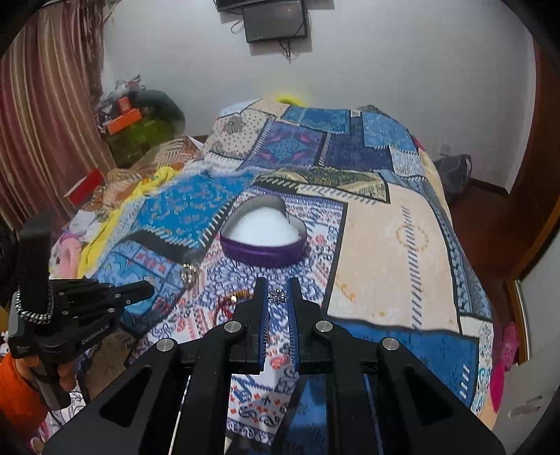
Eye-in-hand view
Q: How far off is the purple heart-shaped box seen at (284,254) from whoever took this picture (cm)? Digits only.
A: 23.7
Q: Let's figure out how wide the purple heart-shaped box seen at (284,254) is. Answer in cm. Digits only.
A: 9.9
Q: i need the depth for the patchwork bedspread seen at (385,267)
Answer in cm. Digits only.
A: 23.3
